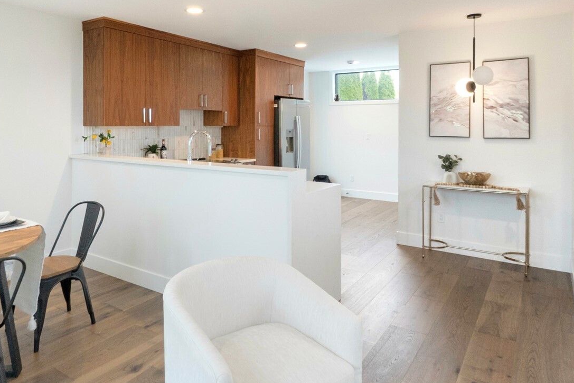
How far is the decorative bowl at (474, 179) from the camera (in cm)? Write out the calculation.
Edges: (458, 174), (491, 175)
Real span ~ 34.0 cm
Apparent span = sqrt((491 - 458)**2 + (175 - 174)**2) = 33 px
Focal length ~ 370 px
Depth = focal length * real span / apparent span = 370 * 34.0 / 33 = 381.2 cm
